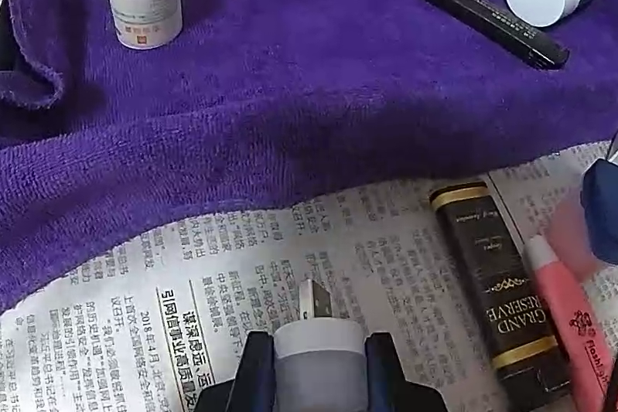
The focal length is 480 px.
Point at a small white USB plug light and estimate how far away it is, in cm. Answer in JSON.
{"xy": [319, 366], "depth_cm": 10.6}
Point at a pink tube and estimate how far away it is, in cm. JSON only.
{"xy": [588, 354], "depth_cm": 12.6}
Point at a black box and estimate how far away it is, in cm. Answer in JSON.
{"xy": [499, 288], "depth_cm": 13.7}
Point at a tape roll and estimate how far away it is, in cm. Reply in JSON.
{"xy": [143, 2], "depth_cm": 15.3}
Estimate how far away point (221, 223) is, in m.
0.145
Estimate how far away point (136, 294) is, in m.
0.130
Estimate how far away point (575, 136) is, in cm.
17.7
